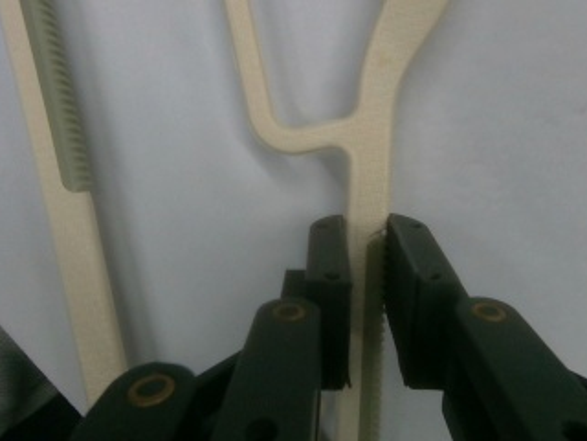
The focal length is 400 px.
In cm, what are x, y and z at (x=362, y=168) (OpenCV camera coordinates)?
(1.6, -1.2, 9.0)

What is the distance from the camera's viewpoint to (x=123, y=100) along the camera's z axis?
0.382 ft

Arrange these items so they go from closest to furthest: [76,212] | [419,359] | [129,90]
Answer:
[419,359] → [76,212] → [129,90]

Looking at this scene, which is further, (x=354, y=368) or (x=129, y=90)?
(x=129, y=90)

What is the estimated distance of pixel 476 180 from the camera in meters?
0.11

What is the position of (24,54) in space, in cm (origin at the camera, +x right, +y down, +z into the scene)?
(-5.9, -3.7, 9.3)

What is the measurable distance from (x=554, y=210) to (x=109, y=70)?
135mm

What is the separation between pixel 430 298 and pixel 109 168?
0.10 meters

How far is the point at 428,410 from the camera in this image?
0.11 m

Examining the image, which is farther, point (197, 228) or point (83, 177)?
point (197, 228)

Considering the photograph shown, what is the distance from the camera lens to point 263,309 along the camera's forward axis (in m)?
0.07

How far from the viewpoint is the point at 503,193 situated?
0.371ft

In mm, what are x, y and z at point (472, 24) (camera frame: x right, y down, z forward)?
(52, -56, 110)

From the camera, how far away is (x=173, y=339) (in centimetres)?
12.0

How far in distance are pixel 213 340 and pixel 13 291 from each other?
0.06 meters

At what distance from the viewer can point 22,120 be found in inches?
4.60

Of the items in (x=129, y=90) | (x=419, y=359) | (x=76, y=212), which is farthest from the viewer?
(x=129, y=90)

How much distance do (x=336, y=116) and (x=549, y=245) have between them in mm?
75

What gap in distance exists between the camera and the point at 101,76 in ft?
0.38

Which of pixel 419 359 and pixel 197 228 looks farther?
pixel 197 228

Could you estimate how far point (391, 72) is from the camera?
0.09 metres
